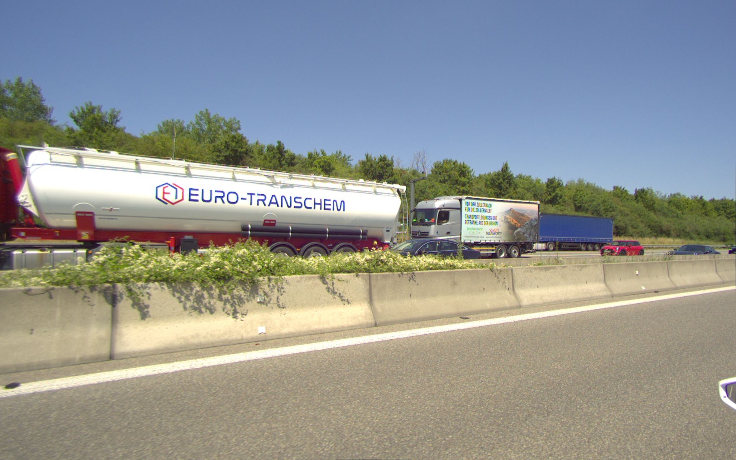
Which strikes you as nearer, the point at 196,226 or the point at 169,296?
the point at 169,296

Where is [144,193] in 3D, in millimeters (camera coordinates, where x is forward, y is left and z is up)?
(11771, 7062, 1180)

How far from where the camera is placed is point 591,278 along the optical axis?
9.57m

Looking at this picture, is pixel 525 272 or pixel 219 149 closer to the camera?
pixel 525 272

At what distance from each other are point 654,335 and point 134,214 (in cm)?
1339

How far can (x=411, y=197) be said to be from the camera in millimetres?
17036

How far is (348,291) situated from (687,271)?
490 inches

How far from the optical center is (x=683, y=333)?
5923 mm

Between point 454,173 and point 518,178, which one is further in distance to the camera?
point 518,178

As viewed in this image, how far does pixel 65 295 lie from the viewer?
13.8ft

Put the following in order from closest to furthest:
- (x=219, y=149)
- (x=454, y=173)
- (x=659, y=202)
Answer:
(x=219, y=149) → (x=454, y=173) → (x=659, y=202)

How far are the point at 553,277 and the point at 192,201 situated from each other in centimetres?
1099

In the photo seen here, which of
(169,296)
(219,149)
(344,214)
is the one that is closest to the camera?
(169,296)

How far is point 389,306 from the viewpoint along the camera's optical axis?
6348mm

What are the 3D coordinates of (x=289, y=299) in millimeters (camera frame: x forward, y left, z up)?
(5584, 1203, -956)

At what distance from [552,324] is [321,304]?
151 inches

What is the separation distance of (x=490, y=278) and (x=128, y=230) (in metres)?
11.1

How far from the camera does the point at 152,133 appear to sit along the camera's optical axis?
3964 cm

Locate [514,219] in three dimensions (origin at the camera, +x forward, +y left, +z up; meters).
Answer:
(25.95, -9.88, 0.85)

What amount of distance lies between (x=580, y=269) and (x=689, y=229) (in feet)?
303

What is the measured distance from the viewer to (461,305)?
281 inches

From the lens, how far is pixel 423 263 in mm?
7113

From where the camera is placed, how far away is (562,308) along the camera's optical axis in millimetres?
7585
